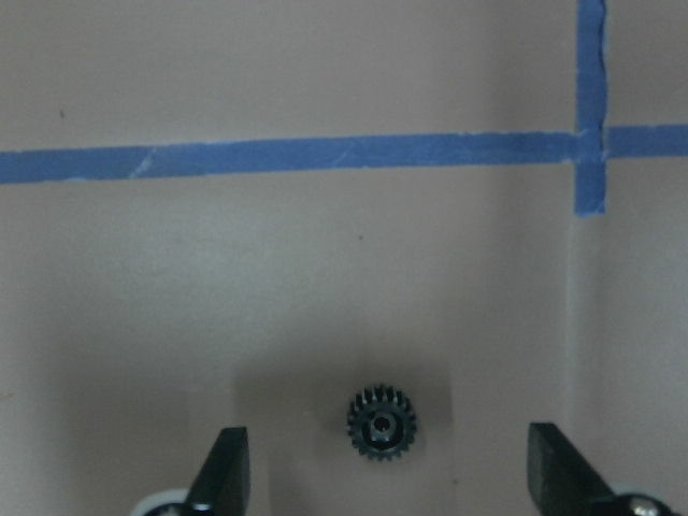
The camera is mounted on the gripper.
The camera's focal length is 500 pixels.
My fingers reach the small black toothed bearing gear once I move 1 millimetre left, 6 millimetres up and 1 millimetre forward.
